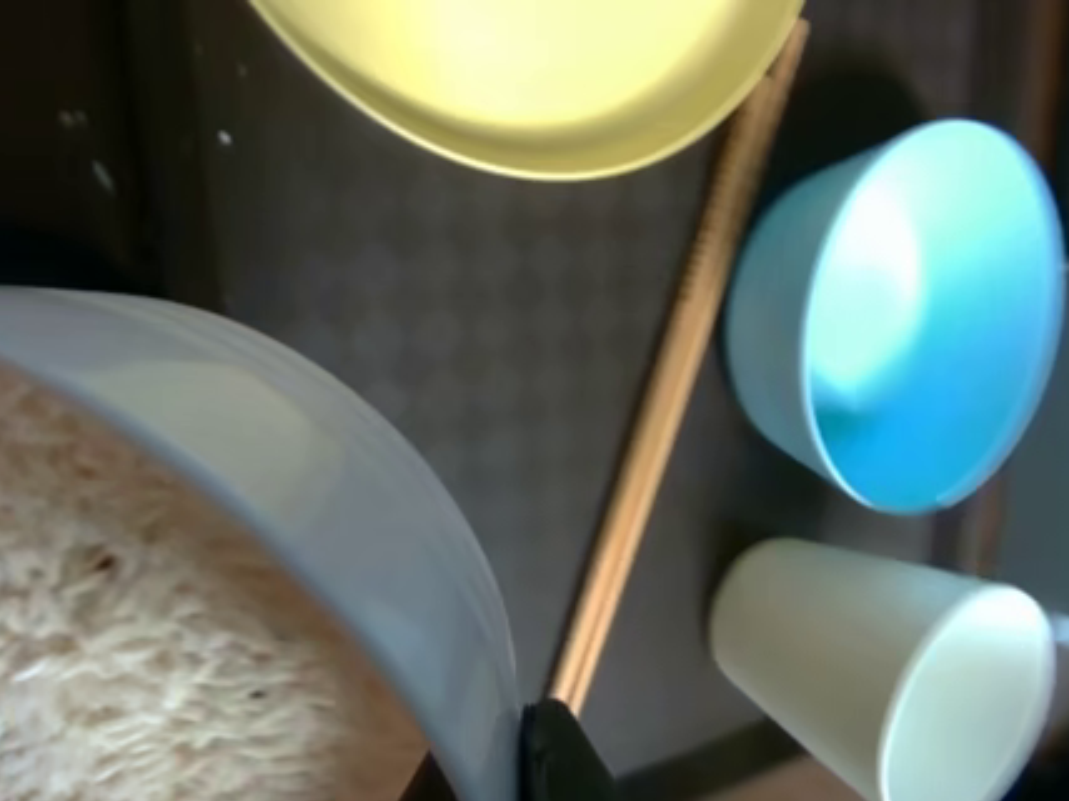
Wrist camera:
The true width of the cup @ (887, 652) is 6.8 cm.
